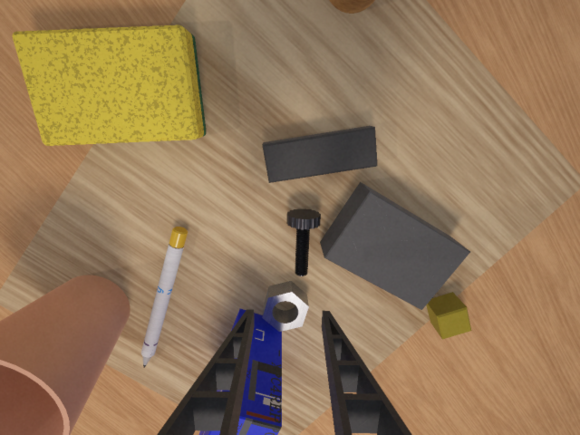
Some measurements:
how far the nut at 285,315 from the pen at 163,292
Roughly 9.7cm
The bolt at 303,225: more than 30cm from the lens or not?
No
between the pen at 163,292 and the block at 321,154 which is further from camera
The pen
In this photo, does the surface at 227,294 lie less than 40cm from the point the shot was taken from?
Yes
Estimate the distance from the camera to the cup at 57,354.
Roughly 17.4cm
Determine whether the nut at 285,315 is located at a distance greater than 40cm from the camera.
No
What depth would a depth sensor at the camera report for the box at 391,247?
Roughly 21.6cm
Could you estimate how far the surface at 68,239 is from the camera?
Roughly 24.0cm
